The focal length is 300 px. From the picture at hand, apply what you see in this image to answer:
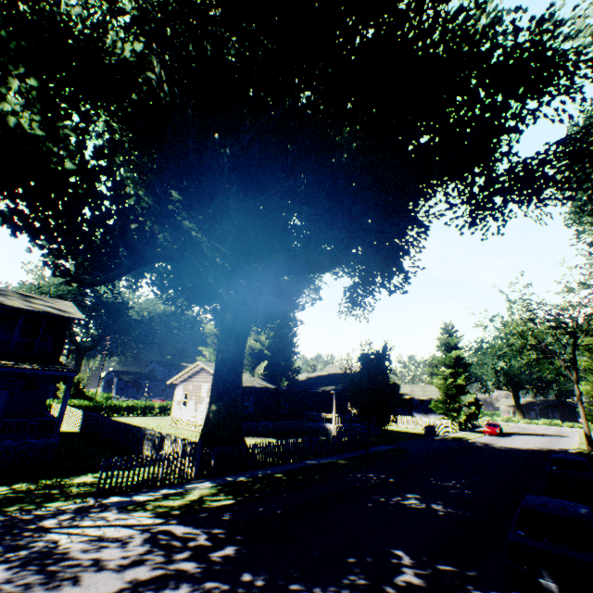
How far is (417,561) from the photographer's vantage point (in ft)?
25.1

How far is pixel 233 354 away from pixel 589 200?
2487cm

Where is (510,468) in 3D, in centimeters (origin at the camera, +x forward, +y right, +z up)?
(1938, 1396, -1123)

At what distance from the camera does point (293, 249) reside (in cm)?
2672

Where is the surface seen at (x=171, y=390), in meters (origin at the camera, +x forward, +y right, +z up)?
(79.56, -33.44, -25.24)

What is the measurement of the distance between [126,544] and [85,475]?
7.52m

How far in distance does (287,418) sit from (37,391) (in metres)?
22.1

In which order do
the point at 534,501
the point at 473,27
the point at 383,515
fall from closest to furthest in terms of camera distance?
the point at 534,501 < the point at 383,515 < the point at 473,27

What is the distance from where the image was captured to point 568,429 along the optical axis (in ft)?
189

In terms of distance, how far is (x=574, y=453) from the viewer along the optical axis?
89.6 ft

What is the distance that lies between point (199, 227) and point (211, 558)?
11881 millimetres

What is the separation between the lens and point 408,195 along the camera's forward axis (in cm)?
2061

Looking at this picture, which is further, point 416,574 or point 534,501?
point 534,501

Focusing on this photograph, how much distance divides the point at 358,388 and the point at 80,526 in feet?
49.3

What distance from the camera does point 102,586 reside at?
237 inches

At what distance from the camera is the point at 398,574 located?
7.00 metres

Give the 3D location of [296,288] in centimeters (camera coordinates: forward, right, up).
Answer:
(2264, 4, 60)

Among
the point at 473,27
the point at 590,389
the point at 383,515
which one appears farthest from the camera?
the point at 590,389

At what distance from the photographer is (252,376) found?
104 ft

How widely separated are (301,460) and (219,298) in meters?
11.8

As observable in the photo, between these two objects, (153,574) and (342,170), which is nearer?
(153,574)

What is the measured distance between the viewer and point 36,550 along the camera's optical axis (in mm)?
7137

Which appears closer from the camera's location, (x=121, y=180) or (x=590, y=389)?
(x=121, y=180)
